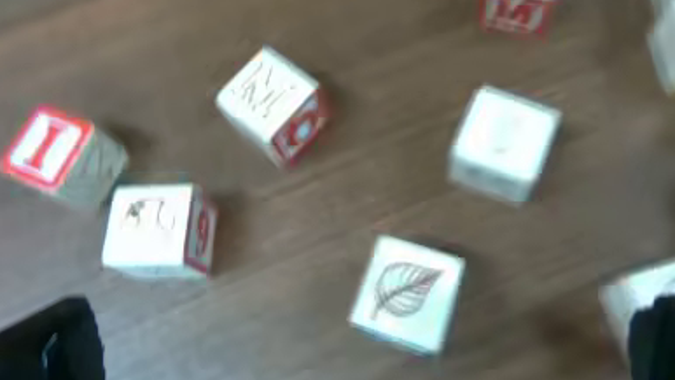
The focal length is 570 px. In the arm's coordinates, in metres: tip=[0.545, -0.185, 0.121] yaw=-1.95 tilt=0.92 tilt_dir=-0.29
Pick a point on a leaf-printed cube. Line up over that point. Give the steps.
Leaf-printed cube: pixel (406, 295)
Where the gripper would land: (411, 370)
Error right in the picture ≈ 0.001 m
Error up in the picture ≈ 0.022 m
Picture right, in the arm's axes = (cos(yaw), sin(yaw)) = (cos(-1.95), sin(-1.95)) = (-0.370, -0.929)
Picture up, in the arm's axes = (-sin(yaw), cos(yaw)) = (0.929, -0.370)
Move = error right × picture right + error up × picture up = 0.001 × (-0.370, -0.929) + 0.022 × (0.929, -0.370) = (0.020, -0.009) m
New position = tip + move = (0.545, -0.185) + (0.020, -0.009) = (0.565, -0.194) m
Length of the move = √(0.020² + (-0.009)²) = 0.022 m
Lined up before the move (within 0.02 m)? 0.022 ≥ 0.02, so no
